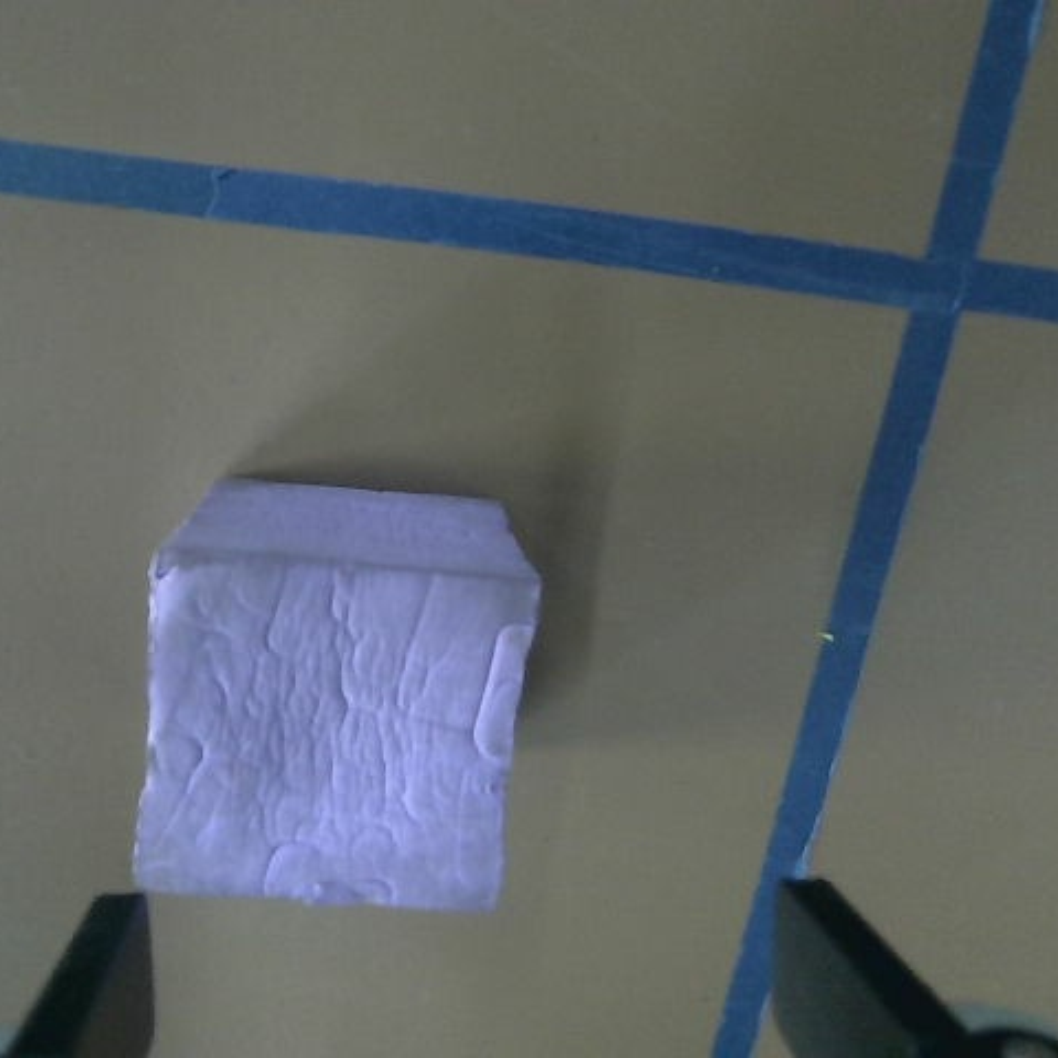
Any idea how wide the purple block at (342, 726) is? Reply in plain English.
5.6 cm, roughly.
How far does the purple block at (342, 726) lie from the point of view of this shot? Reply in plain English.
The depth is 15.7 cm.
